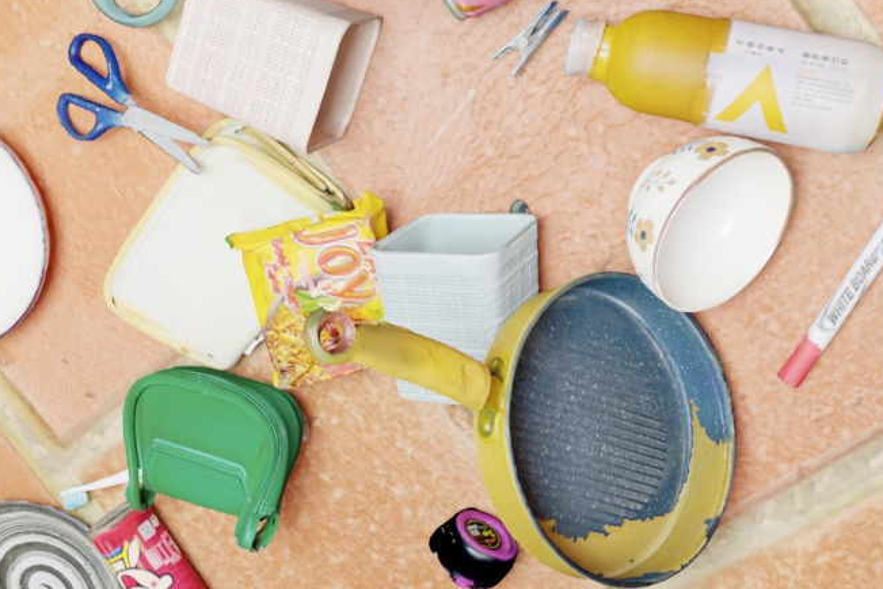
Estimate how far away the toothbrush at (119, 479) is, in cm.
97.1
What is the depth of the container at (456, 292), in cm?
83.5
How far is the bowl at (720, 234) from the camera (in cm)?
78.6
